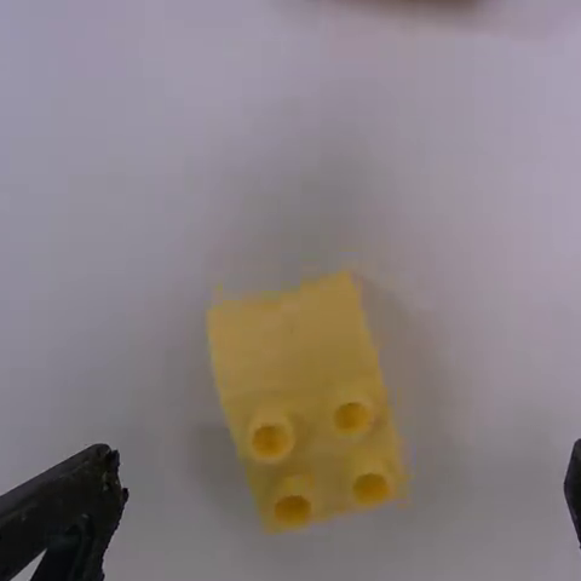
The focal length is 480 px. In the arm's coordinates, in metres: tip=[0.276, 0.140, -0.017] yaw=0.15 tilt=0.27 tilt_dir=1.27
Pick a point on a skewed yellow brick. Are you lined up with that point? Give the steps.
Skewed yellow brick: pixel (305, 377)
Going straight down, the gripper lands at: (343, 470)
Error right in the image ≈ -0.007 m
Error up in the image ≈ 0.021 m
Image right, in the arm's axes = (cos(yaw), sin(yaw)) = (cos(0.15), sin(0.15)) = (0.989, 0.149)
Image up, in the arm's axes = (-sin(yaw), cos(yaw)) = (-0.149, 0.989)
Move = error right × image right + error up × image up = -0.007 × (0.989, 0.149) + 0.021 × (-0.149, 0.989) = (-0.010, 0.020) m
New position = tip + move = (0.276, 0.140) + (-0.010, 0.020) = (0.266, 0.160) m
Distance to move = √((-0.010)² + 0.020²) = 0.022 m
Lined up (within 0.02 m)? 0.022 ≥ 0.02, so no
